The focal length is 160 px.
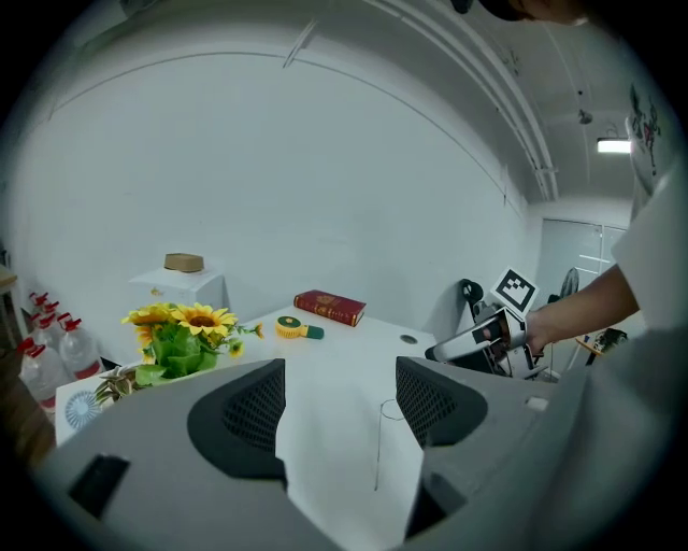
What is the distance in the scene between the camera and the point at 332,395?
0.28 metres

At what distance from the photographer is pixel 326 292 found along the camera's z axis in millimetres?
886

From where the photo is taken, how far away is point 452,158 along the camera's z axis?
1028 millimetres

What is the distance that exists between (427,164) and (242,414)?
1.42 metres

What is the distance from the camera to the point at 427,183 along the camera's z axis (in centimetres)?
98.1

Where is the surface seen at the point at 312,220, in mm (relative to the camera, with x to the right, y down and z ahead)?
(-156, -294, 786)

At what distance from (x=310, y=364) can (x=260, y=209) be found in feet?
2.31

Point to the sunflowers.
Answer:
(183, 322)

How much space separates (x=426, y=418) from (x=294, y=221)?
0.83 meters

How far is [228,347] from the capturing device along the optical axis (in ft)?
0.86

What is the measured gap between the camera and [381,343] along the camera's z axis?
20.29 inches

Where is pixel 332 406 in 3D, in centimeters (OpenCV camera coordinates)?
(-1.9, 24.0, 25.7)

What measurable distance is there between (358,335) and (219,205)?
0.84 m

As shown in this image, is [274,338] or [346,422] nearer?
[346,422]

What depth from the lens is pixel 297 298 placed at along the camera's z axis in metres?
0.68

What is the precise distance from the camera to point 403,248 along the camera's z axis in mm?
1009

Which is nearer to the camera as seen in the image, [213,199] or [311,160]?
[213,199]

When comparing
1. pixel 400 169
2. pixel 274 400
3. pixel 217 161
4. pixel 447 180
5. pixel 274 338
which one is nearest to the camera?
pixel 274 400
